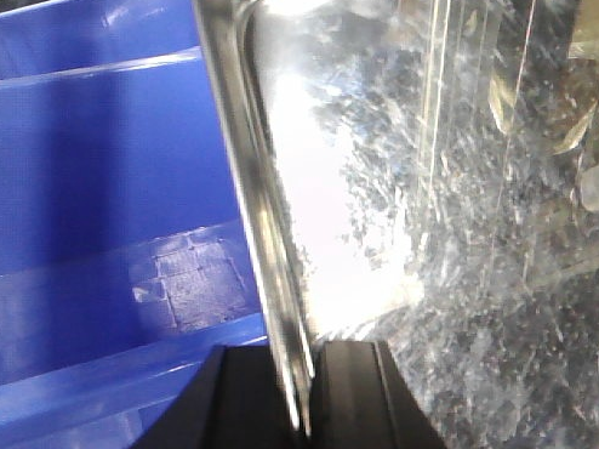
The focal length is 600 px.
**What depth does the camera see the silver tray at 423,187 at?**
That's 18.1 centimetres.

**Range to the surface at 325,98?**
It's roughly 16.8 centimetres from the lens.

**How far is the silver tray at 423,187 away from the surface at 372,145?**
Around 2.1 centimetres.

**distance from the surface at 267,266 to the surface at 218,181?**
That's roughly 46.3 centimetres.

